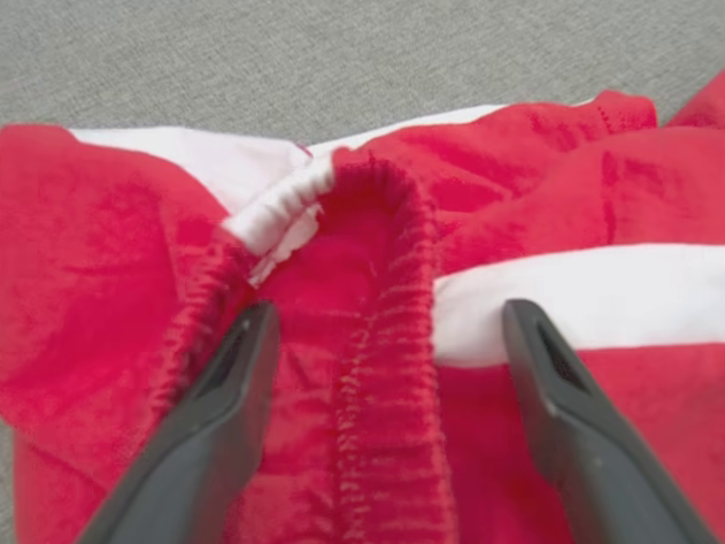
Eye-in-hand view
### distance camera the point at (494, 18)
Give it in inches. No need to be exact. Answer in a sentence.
The point at (494, 18) has a depth from the camera of 8 inches.

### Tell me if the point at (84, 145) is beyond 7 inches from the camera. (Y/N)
N

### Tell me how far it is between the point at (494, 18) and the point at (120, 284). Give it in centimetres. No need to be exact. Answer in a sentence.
A straight line from the point at (494, 18) to the point at (120, 284) would be 17 centimetres long.

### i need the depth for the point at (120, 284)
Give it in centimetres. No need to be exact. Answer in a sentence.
The point at (120, 284) has a depth from the camera of 11 centimetres.

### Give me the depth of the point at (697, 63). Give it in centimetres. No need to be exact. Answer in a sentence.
From where the picture was taken, the point at (697, 63) is about 20 centimetres away.

